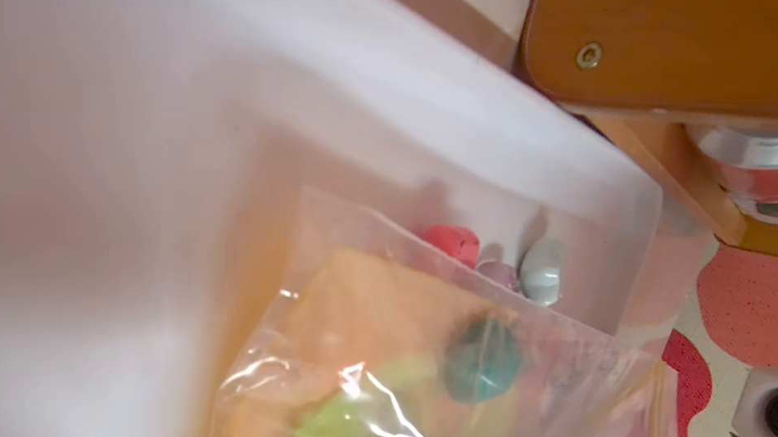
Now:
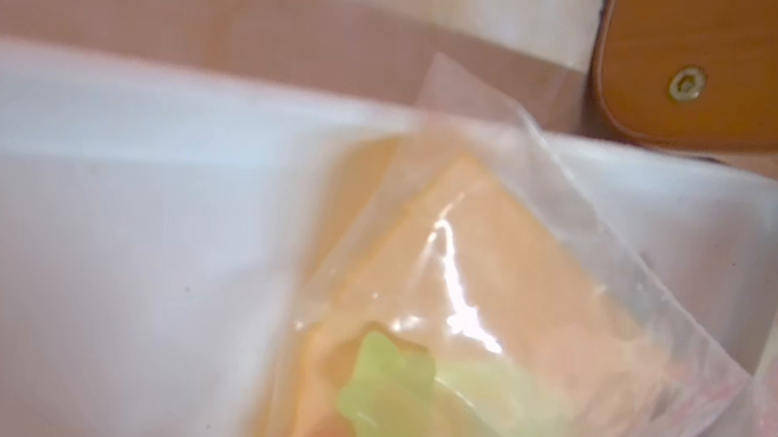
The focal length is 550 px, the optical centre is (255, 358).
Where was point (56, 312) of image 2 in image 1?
[146, 114]
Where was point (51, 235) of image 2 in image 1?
[153, 46]
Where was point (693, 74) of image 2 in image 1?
[594, 48]
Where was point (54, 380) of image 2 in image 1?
[136, 174]
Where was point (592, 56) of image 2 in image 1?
[523, 29]
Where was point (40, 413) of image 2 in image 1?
[122, 200]
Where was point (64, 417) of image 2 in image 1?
[138, 210]
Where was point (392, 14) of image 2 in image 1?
out of view
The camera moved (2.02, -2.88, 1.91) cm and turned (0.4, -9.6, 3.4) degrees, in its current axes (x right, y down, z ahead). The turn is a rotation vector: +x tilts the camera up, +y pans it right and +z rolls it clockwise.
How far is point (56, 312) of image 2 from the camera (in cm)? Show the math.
In image 1: (146, 114)
Lens distortion: small, but non-square pixels can throw off triangulation
Depth ~ 6.8 cm
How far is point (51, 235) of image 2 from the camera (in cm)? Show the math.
In image 1: (153, 46)
Lens distortion: small, but non-square pixels can throw off triangulation
Depth ~ 6.5 cm
